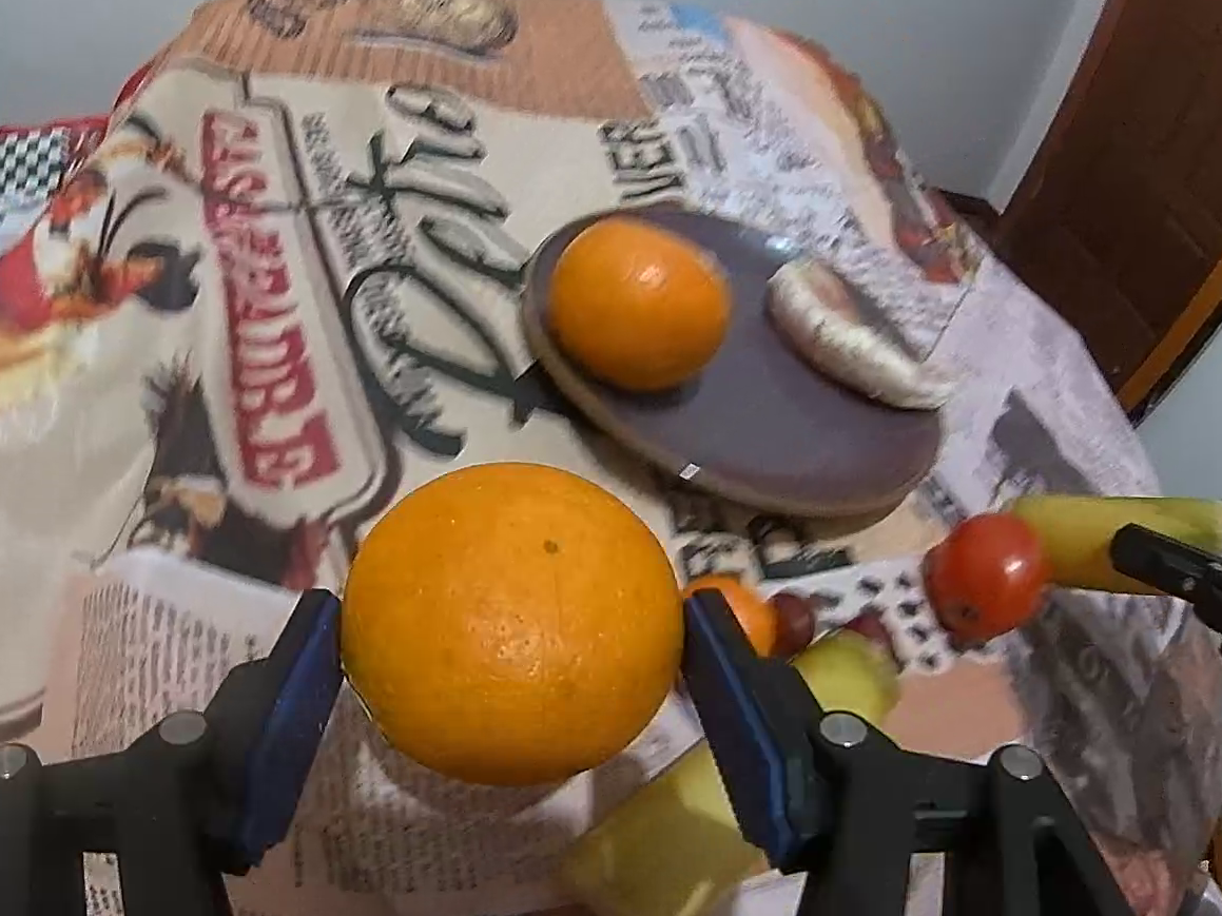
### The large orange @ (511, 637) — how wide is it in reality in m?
0.06

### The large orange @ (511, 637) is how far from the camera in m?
0.09

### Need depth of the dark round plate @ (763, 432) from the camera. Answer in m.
0.24

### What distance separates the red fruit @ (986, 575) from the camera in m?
0.18

